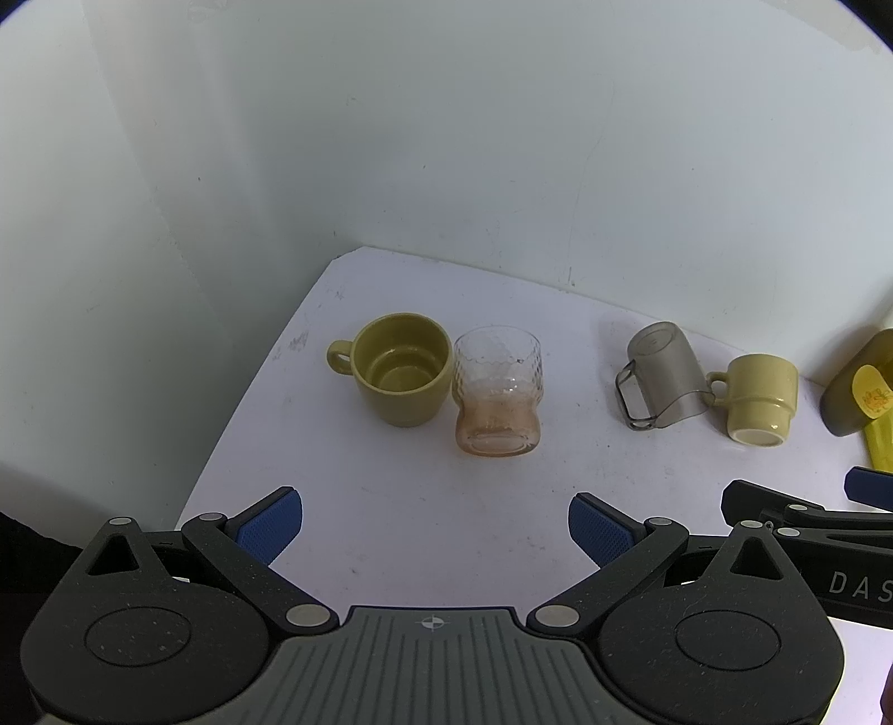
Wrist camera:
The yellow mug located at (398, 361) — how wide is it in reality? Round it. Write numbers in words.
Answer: four inches
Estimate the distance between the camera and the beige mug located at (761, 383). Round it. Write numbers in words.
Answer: thirteen inches
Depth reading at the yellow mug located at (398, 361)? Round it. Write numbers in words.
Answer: sixteen inches
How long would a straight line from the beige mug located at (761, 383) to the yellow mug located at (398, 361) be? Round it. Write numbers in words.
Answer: fifteen inches
